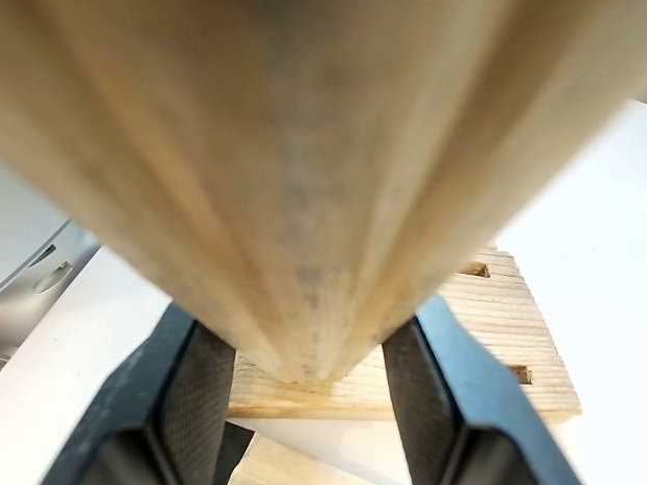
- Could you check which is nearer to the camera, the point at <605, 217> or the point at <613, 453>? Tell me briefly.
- The point at <613, 453>, by the look of it.
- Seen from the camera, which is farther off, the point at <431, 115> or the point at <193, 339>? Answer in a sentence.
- It would be the point at <193, 339>.
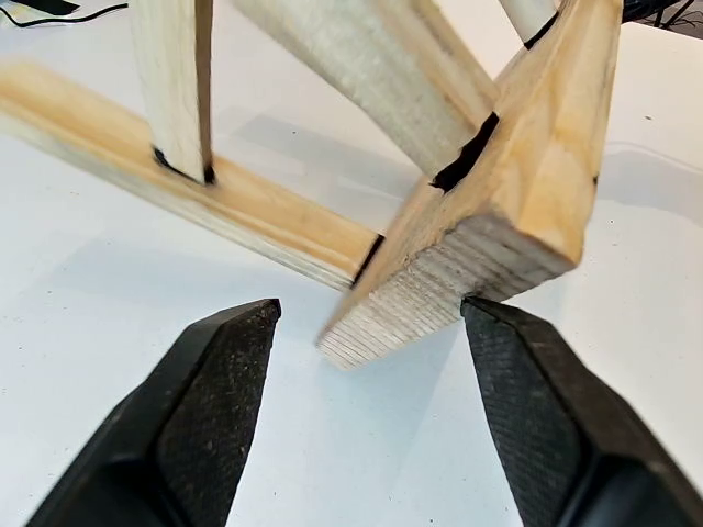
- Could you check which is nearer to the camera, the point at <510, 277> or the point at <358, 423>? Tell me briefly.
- The point at <510, 277>, by the look of it.
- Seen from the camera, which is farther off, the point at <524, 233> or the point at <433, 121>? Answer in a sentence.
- It would be the point at <433, 121>.
